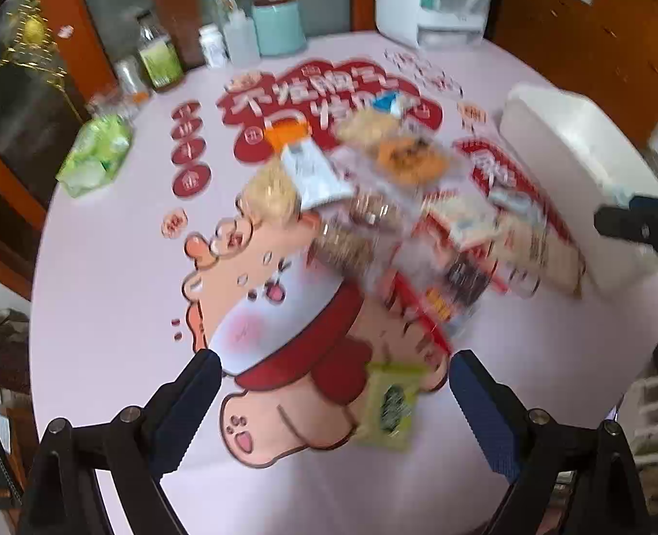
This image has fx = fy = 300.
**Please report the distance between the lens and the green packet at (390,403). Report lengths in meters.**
~0.217 m.

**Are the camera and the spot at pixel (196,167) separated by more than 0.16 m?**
Yes.

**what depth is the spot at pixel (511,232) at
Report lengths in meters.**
~0.272 m.

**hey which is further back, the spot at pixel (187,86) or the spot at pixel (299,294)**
The spot at pixel (187,86).

